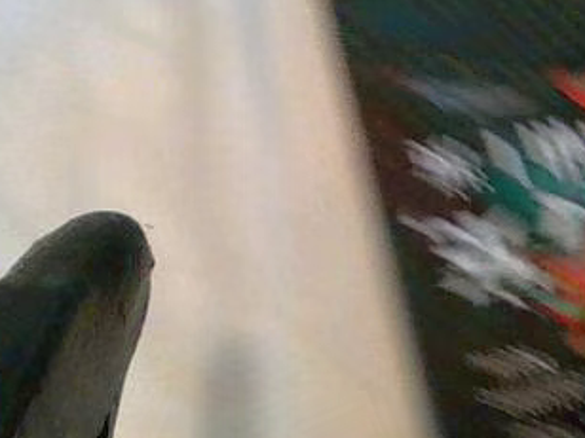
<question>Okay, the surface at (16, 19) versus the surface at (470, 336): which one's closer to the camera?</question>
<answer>the surface at (470, 336)</answer>
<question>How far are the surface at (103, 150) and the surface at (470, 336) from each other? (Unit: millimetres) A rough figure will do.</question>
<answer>95 mm</answer>
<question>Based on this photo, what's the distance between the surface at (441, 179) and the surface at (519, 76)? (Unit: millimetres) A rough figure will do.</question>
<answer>28 mm</answer>
